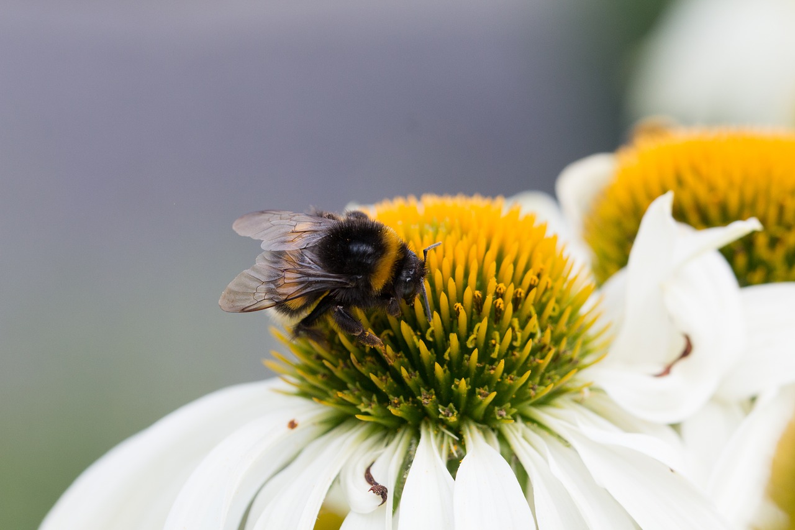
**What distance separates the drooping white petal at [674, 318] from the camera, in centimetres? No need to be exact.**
Roughly 12 centimetres.

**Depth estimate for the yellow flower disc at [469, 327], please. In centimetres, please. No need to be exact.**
Roughly 11 centimetres.

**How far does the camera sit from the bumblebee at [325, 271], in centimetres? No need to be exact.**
Roughly 10 centimetres.

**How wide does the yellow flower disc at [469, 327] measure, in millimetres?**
Roughly 30 millimetres.

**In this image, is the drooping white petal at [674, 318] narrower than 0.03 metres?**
Yes.

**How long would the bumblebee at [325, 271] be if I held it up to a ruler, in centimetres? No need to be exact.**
Roughly 2 centimetres.

